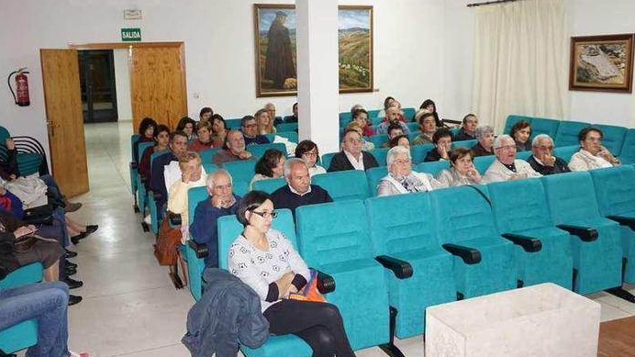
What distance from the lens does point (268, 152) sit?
4881 millimetres

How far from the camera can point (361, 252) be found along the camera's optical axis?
374cm

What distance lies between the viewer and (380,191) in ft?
14.8

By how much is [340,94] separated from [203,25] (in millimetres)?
2855

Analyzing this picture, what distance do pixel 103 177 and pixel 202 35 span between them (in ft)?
10.2

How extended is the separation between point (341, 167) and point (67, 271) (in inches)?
109

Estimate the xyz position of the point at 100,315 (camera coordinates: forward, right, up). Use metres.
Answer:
(4.45, -1.72, -1.08)

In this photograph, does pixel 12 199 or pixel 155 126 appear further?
pixel 155 126

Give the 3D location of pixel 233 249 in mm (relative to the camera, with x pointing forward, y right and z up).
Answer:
(3221, -479, -402)

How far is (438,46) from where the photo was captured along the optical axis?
11666 millimetres

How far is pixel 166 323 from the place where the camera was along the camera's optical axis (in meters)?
4.27

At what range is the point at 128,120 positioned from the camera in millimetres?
19534

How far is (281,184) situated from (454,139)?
3.78m

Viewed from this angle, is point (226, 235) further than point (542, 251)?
No

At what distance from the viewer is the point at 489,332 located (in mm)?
1647

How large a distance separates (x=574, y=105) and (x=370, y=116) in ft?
11.2

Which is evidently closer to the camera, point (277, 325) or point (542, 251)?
point (277, 325)

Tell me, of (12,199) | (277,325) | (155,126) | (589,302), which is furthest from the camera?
(155,126)

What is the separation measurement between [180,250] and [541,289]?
3332mm

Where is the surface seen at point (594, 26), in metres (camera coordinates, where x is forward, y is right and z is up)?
(8.58, 4.13, 2.28)

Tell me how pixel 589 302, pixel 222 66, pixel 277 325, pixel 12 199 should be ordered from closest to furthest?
pixel 589 302 → pixel 277 325 → pixel 12 199 → pixel 222 66

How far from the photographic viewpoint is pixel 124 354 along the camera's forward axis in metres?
3.80

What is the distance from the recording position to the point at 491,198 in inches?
168
